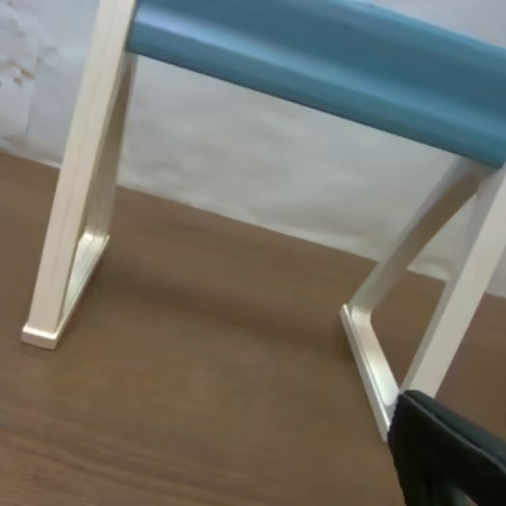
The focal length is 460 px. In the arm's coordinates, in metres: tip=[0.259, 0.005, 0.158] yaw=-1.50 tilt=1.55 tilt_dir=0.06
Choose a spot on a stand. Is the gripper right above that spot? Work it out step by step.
Stand: at (335, 70)
Where the gripper would land: below the picture
Offset right in the picture ≈ 0.073 m
Offset up in the picture ≈ 0.244 m
Picture right, in the arm's axes = (cos(yaw), sin(yaw)) = (cos(-1.50), sin(-1.50)) = (0.071, -0.997)
Picture up, in the arm's axes = (-sin(yaw), cos(yaw)) = (0.997, 0.071)
Move = offset right · picture right + offset up · picture up = 0.073 · (0.071, -0.997) + 0.244 · (0.997, 0.071) = (0.248, -0.055) m
New position = tip + move = (0.259, 0.005) + (0.248, -0.055) = (0.507, -0.050) m
Length of the move = √(0.248² + (-0.055)²) = 0.254 m
Lined up (within 0.02 m)? 0.254 ≥ 0.02, so no
